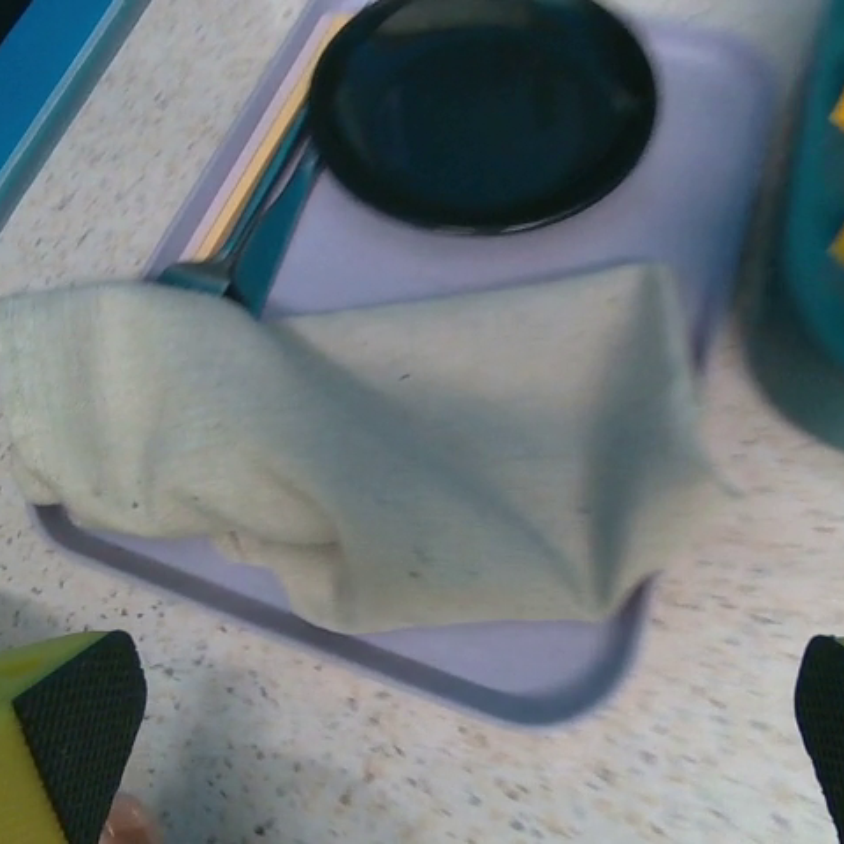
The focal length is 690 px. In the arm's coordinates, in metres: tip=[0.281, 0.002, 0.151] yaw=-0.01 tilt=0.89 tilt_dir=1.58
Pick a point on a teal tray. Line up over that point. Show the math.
Teal tray: pixel (823, 334)
Where the gripper would land: (476, 701)
Offset right in the picture ~ 0.099 m
Offset up in the picture ~ 0.095 m
Picture right, in the arm's axes = (cos(yaw), sin(yaw)) = (cos(-0.01), sin(-0.01)) = (1.000, -0.010)
Picture up, in the arm's axes = (-sin(yaw), cos(yaw)) = (0.010, 1.000)
Move = offset right * picture right + offset up * picture up = 0.099 * (1.000, -0.010) + 0.095 * (0.010, 1.000) = (0.100, 0.094) m
Goal = tip + move = (0.281, 0.002) + (0.100, 0.094) = (0.381, 0.096) m
Distance to move = sqrt(0.100**2 + 0.094**2) = 0.137 m
Lined up before the move (within 0.02 m)? 0.137 >= 0.02, so no
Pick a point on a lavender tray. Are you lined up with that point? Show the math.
Lavender tray: pixel (679, 211)
Where the gripper would land: (476, 701)
Offset right in the picture ~ 0.084 m
Offset up in the picture ~ 0.189 m
Picture right, in the arm's axes = (cos(yaw), sin(yaw)) = (cos(-0.01), sin(-0.01)) = (1.000, -0.010)
Picture up, in the arm's axes = (-sin(yaw), cos(yaw)) = (0.010, 1.000)
Move = offset right * picture right + offset up * picture up = 0.084 * (1.000, -0.010) + 0.189 * (0.010, 1.000) = (0.086, 0.188) m
Goal = tip + move = (0.281, 0.002) + (0.086, 0.188) = (0.367, 0.190) m
Distance to move = sqrt(0.086**2 + 0.188**2) = 0.207 m
Lined up (within 0.02 m)? 0.207 >= 0.02, so no
